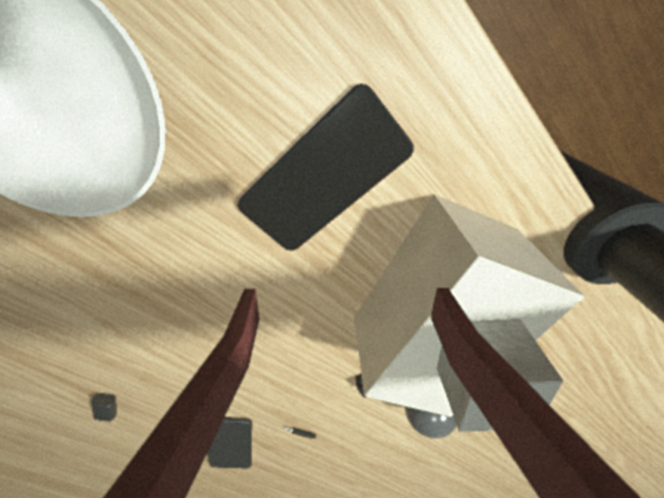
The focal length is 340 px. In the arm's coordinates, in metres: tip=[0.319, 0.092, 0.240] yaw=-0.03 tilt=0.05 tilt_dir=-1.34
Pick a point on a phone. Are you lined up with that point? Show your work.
Phone: at (328, 169)
Going straight down, the gripper lands at: (330, 165)
Error right in the image ≈ -0.002 m
Error up in the image ≈ -0.003 m
Image right, in the arm's axes = (cos(yaw), sin(yaw)) = (cos(-0.03), sin(-0.03)) = (1.000, -0.030)
Image up, in the arm's axes = (-sin(yaw), cos(yaw)) = (0.030, 1.000)
Move = error right * image right + error up * image up = -0.002 * (1.000, -0.030) + (-0.003) * (0.030, 1.000) = (-0.002, -0.003) m
New position = tip + move = (0.319, 0.092) + (-0.002, -0.003) = (0.317, 0.089) m
Distance to move = sqrt((-0.002)^2 + (-0.003)^2) = 0.004 m
Lined up (within 0.02 m)? 0.004 < 0.02, so yes
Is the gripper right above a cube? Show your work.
Cube: at (518, 353)
Going straight down, the gripper lands at: (330, 165)
Error right in the image ≈ 0.119 m
Error up in the image ≈ -0.083 m
Image right, in the arm's axes = (cos(yaw), sin(yaw)) = (cos(-0.03), sin(-0.03)) = (1.000, -0.030)
Image up, in the arm's axes = (-sin(yaw), cos(yaw)) = (0.030, 1.000)
Move = error right * image right + error up * image up = 0.119 * (1.000, -0.030) + (-0.083) * (0.030, 1.000) = (0.117, -0.087) m
New position = tip + move = (0.319, 0.092) + (0.117, -0.087) = (0.436, 0.005) m
Distance to move = sqrt(0.117^2 + (-0.087)^2) = 0.146 m
Lined up (within 0.02 m)? 0.146 >= 0.02, so no
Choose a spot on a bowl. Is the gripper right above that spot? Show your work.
Bowl: at (18, 73)
Going straight down, the gripper lands at: (330, 165)
Error right in the image ≈ -0.216 m
Error up in the image ≈ 0.066 m
Image right, in the arm's axes = (cos(yaw), sin(yaw)) = (cos(-0.03), sin(-0.03)) = (1.000, -0.030)
Image up, in the arm's axes = (-sin(yaw), cos(yaw)) = (0.030, 1.000)
Move = error right * image right + error up * image up = -0.216 * (1.000, -0.030) + 0.066 * (0.030, 1.000) = (-0.214, 0.072) m
New position = tip + move = (0.319, 0.092) + (-0.214, 0.072) = (0.105, 0.164) m
Distance to move = sqrt((-0.214)^2 + 0.072^2) = 0.226 m
Lined up (within 0.02 m)? 0.226 >= 0.02, so no
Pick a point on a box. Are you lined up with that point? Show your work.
Box: at (477, 279)
Going straight down, the gripper lands at: (330, 165)
Error right in the image ≈ 0.095 m
Error up in the image ≈ -0.046 m
Image right, in the arm's axes = (cos(yaw), sin(yaw)) = (cos(-0.03), sin(-0.03)) = (1.000, -0.030)
Image up, in the arm's axes = (-sin(yaw), cos(yaw)) = (0.030, 1.000)
Move = error right * image right + error up * image up = 0.095 * (1.000, -0.030) + (-0.046) * (0.030, 1.000) = (0.094, -0.049) m
New position = tip + move = (0.319, 0.092) + (0.094, -0.049) = (0.413, 0.043) m
Distance to move = sqrt(0.094^2 + (-0.049)^2) = 0.106 m
Lined up (within 0.02 m)? 0.106 >= 0.02, so no
